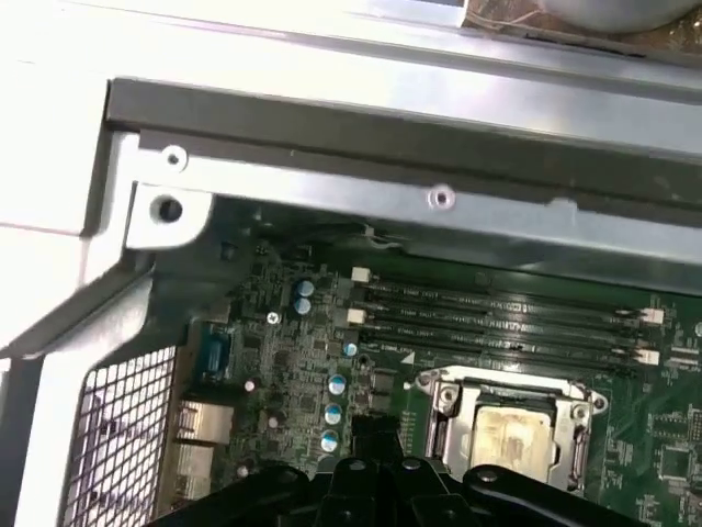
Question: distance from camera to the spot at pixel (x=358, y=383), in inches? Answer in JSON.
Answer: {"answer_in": 8.8}

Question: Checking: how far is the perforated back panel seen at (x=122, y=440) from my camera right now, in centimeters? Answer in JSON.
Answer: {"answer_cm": 14.9}

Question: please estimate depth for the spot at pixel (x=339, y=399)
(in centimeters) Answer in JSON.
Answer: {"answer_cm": 22.4}

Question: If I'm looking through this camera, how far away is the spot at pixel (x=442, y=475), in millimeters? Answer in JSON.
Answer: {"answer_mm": 113}

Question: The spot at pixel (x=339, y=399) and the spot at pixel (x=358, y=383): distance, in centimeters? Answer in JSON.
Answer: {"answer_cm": 1.2}

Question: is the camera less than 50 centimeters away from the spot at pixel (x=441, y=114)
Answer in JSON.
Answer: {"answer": true}

